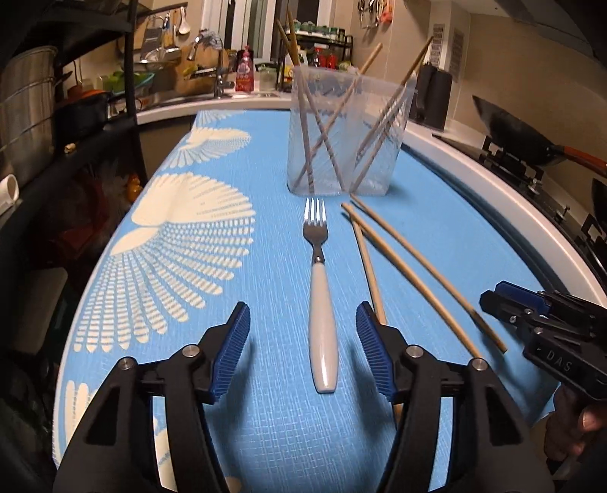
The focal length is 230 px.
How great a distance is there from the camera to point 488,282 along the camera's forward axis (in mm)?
194

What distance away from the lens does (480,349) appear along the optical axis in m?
0.135

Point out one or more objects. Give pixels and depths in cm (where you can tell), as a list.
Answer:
- clear container (347,133)
- blue mat (266,182): 30.1 cm

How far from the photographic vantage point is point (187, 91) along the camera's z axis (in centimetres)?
95.4

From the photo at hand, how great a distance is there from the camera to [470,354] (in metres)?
0.132

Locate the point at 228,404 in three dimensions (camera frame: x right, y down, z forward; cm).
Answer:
(-4.2, 8.8, 10.4)

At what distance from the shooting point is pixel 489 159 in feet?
1.530

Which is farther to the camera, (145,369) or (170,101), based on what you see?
(170,101)

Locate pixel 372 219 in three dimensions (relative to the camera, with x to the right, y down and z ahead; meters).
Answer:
(0.077, -0.031, 0.256)

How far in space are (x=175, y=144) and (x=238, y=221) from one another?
2.406ft

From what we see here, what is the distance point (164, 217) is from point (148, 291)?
0.334ft

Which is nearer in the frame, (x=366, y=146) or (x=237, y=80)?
(x=366, y=146)

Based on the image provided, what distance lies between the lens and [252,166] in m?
0.337

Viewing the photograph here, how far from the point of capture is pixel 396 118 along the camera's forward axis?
24.3cm

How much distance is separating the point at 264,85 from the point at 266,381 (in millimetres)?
1398

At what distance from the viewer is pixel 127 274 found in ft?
0.514

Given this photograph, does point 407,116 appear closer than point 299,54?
Yes

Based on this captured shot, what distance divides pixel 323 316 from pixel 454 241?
0.662 feet
